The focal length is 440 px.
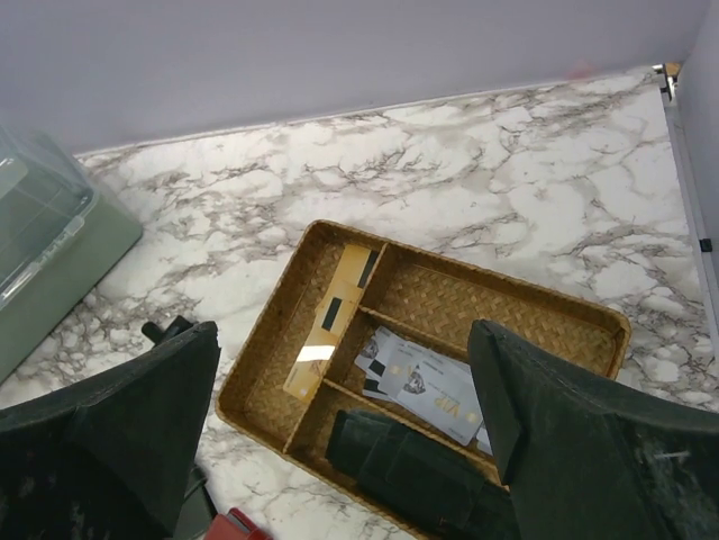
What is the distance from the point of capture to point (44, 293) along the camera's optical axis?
610 millimetres

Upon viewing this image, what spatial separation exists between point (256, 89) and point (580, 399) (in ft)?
2.164

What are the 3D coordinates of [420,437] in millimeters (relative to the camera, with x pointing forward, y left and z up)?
(450, -59, -168)

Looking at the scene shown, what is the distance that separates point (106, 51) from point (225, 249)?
0.307 metres

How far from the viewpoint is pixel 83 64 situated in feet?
2.011

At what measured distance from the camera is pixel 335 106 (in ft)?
2.161

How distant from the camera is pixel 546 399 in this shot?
0.092m

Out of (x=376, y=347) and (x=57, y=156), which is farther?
(x=57, y=156)

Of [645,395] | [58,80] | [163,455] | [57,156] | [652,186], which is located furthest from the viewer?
[58,80]

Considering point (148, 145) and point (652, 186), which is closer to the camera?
point (652, 186)

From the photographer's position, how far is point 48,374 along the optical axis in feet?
2.116

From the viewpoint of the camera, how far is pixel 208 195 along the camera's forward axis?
681 millimetres

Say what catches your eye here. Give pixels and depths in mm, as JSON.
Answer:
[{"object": "tan strip", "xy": [329, 326], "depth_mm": 528}, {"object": "tray", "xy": [539, 302], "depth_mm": 456}, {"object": "cards", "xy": [418, 380], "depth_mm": 472}]

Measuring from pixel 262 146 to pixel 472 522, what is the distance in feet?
1.879

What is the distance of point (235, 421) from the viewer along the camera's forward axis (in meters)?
0.475

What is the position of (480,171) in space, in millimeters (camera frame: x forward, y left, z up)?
(557, -148, 129)

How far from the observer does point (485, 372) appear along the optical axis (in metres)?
0.139

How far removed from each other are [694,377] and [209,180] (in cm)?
66.8
